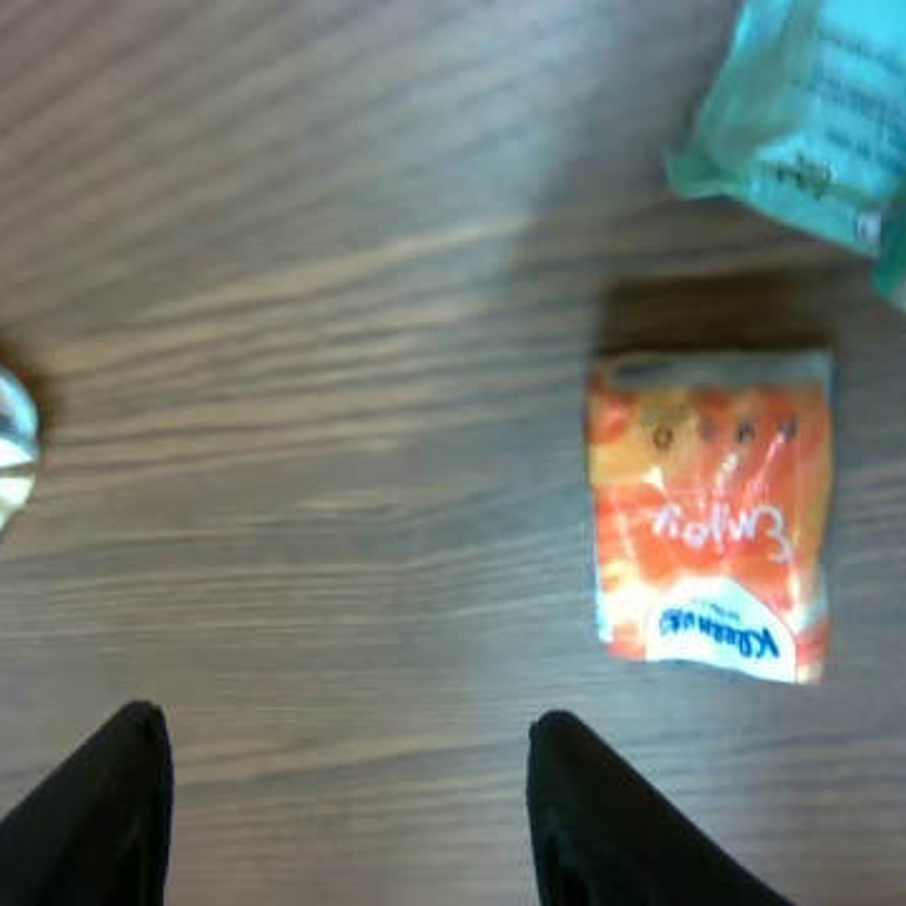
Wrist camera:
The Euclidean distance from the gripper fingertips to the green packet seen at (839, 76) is 14 cm.
